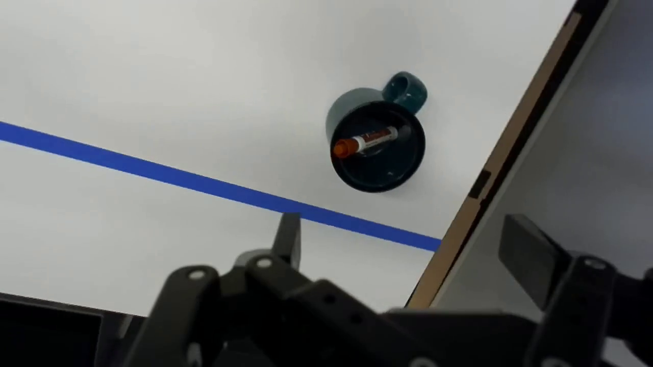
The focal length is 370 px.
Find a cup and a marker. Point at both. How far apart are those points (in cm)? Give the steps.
Cup: at (368, 110), depth ≈ 37.6 cm
Marker: at (348, 147), depth ≈ 37.1 cm
Gap across the image ≈ 4.3 cm
Depth gap = 37.6 - 37.1 = 0.5 cm
Straight-line distance = √(gap across the image² + depth gap²) = √(4.3² + 0.5²) = 4.3 cm
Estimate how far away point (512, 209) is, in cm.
132.5
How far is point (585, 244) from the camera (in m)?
1.00
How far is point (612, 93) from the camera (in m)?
1.05
